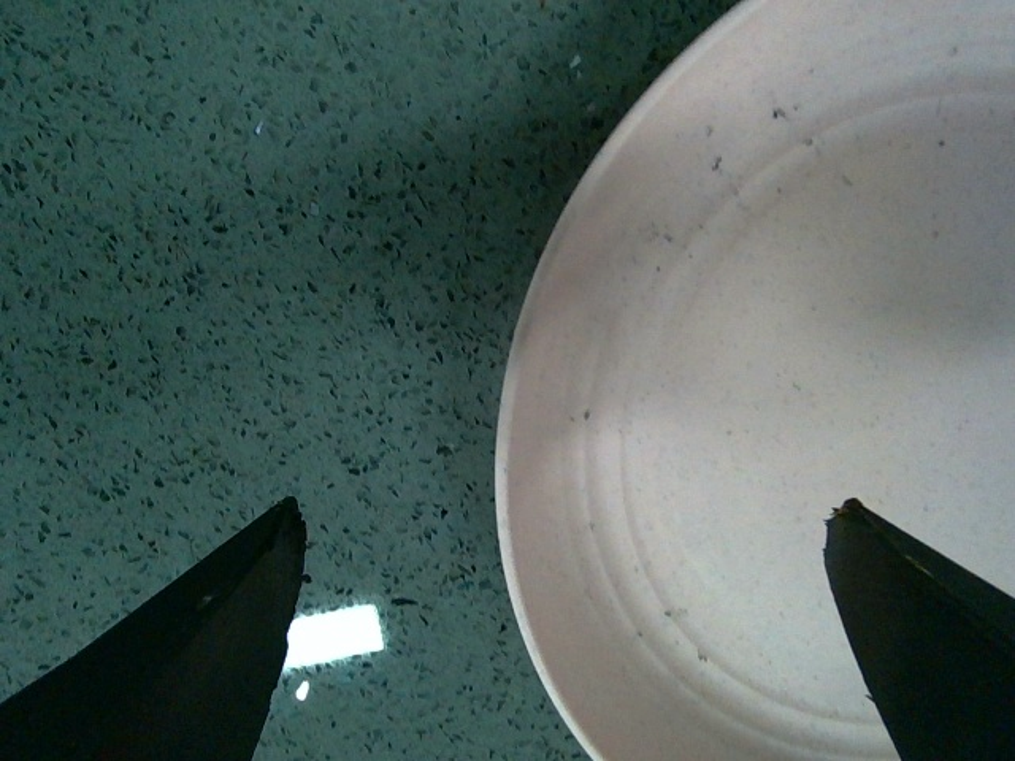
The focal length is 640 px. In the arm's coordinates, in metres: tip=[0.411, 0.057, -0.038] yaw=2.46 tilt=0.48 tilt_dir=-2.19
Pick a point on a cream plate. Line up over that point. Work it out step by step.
Cream plate: pixel (766, 333)
Going straight down, the gripper lands at: (551, 479)
Gap right in the picture ~ 0.050 m
Gap up in the picture ~ 0.033 m
Picture right, in the arm's axes = (cos(yaw), sin(yaw)) = (cos(2.46), sin(2.46)) = (-0.777, 0.630)
Picture up, in the arm's axes = (-sin(yaw), cos(yaw)) = (-0.630, -0.777)
Move = gap right * picture right + gap up * picture up = 0.050 * (-0.777, 0.630) + 0.033 * (-0.630, -0.777) = (-0.060, 0.006) m
New position = tip + move = (0.411, 0.057) + (-0.060, 0.006) = (0.351, 0.063) m
Length of the move = sqrt((-0.060)**2 + 0.006**2) = 0.060 m
Lined up to begin with (within 0.02 m)? 0.060 >= 0.02, so no
